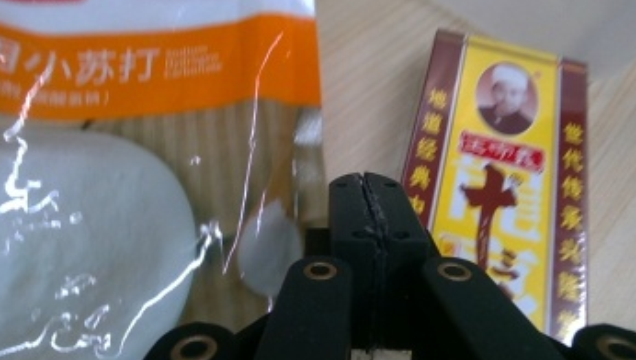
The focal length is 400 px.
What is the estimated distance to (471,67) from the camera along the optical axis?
0.145 meters

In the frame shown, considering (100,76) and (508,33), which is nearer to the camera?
(100,76)

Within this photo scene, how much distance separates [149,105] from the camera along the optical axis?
0.448 feet

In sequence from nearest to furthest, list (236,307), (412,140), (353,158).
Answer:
(236,307), (412,140), (353,158)

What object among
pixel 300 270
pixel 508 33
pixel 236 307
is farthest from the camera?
pixel 508 33

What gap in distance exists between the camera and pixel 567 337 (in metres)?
0.105

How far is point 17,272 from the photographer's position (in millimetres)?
106

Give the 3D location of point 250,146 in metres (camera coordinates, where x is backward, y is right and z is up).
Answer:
(-0.130, -0.022, 0.011)

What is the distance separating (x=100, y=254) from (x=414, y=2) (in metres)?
0.172

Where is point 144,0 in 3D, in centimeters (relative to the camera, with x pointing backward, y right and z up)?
(-15.4, -6.7, 6.9)

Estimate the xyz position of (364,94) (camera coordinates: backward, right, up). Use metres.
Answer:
(-0.170, 0.020, 0.037)

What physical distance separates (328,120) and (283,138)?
3.7 cm

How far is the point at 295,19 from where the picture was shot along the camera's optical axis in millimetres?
149

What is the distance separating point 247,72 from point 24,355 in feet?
0.336

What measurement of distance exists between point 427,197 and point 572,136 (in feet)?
0.187

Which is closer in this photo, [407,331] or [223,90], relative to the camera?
[407,331]

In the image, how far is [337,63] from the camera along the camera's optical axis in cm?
17.8

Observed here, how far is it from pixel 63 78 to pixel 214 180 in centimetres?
6.8

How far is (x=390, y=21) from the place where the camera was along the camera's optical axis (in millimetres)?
188

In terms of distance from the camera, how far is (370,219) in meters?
0.087

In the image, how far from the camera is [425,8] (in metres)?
0.191

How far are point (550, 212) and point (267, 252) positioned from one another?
0.088 metres

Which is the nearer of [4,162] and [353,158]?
[4,162]
